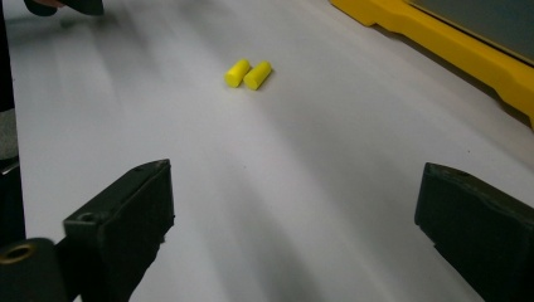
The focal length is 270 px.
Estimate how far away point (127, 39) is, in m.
0.270
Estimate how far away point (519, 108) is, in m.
0.159
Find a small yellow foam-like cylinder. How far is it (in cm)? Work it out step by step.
Location: (255, 78)
Opposite edges: (247, 86), (268, 64)
Apparent size = √((268 - 247)² + (86 - 64)²) = 30 px
True size ≈ 2.4 cm
Depth = focal length · true size / apparent size = 270 · 2.4 / 30 = 21.6 cm
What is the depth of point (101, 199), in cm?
6.8
